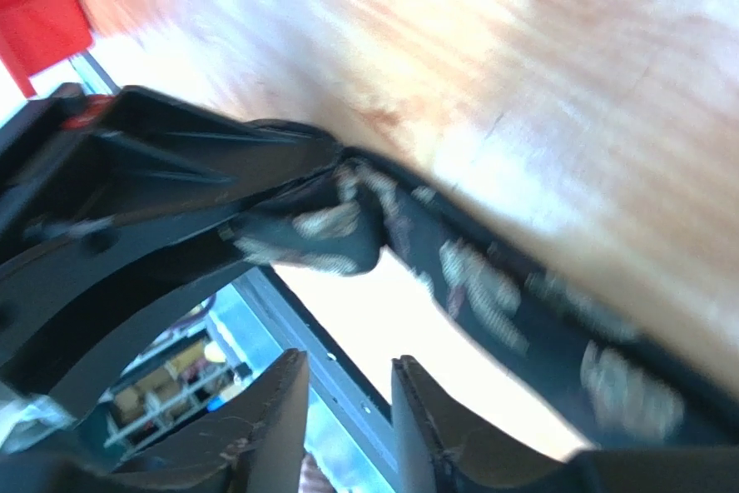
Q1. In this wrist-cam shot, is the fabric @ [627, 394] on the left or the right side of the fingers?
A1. Right

